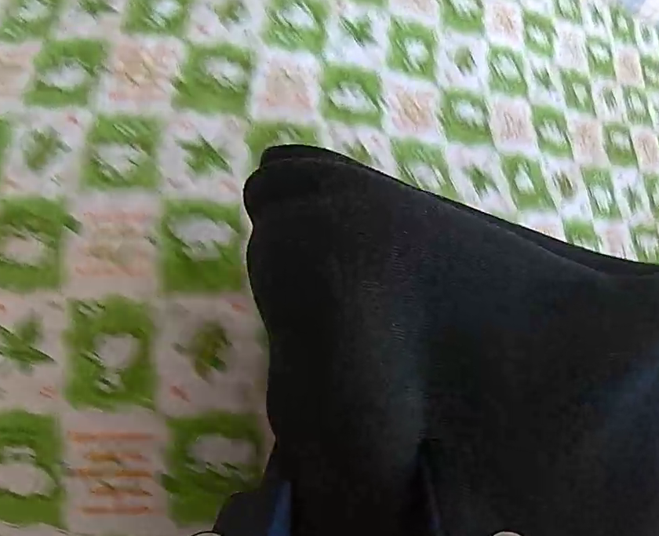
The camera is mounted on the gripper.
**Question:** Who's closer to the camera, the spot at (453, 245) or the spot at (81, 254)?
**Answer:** the spot at (453, 245)

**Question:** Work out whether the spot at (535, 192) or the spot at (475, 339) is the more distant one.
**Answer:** the spot at (535, 192)

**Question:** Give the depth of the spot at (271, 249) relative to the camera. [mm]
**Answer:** 125 millimeters

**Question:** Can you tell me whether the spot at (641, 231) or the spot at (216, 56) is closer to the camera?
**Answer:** the spot at (216, 56)

